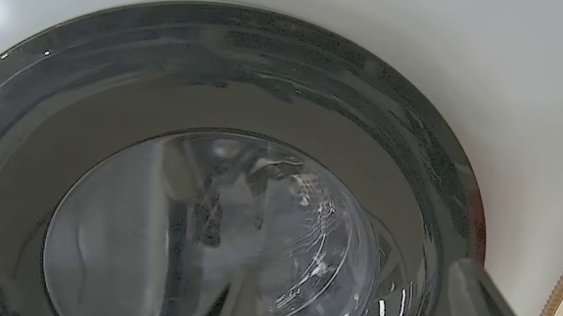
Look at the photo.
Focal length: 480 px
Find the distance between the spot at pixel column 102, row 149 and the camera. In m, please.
Approx. 0.35 m.

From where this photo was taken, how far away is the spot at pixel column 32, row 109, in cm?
Approx. 33 cm.

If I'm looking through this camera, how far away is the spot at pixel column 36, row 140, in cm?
Approx. 34 cm.

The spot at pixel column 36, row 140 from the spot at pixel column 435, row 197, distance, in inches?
Approx. 11 in.

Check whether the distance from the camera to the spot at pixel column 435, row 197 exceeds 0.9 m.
No.

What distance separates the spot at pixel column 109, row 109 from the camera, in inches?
Approx. 13 in.

